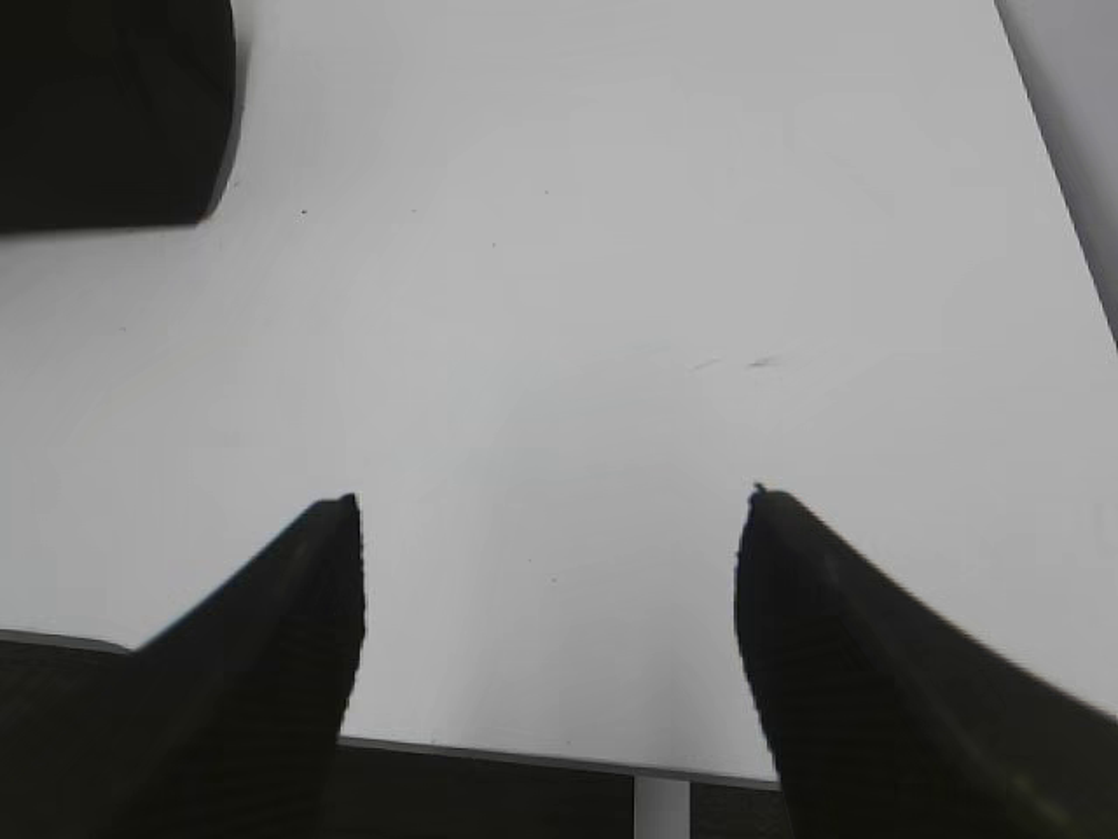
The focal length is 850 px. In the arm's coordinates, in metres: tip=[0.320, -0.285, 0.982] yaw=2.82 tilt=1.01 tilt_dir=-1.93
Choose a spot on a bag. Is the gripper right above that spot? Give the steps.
Bag: pixel (112, 109)
Where the gripper would land: (511, 808)
Gap right in the picture ~ -0.184 m
Gap up in the picture ~ 0.277 m
Picture right, in the arm's axes = (cos(yaw), sin(yaw)) = (cos(2.82), sin(2.82)) = (-0.949, 0.316)
Picture up, in the arm's axes = (-sin(yaw), cos(yaw)) = (-0.316, -0.949)
Move = gap right * picture right + gap up * picture up = -0.184 * (-0.949, 0.316) + 0.277 * (-0.316, -0.949) = (0.087, -0.321) m
Goal = tip + move = (0.320, -0.285) + (0.087, -0.321) = (0.407, -0.606) m
Distance to move = sqrt(0.087**2 + (-0.321)**2) = 0.333 m
Lined up (within 0.02 m)? 0.333 >= 0.02, so no
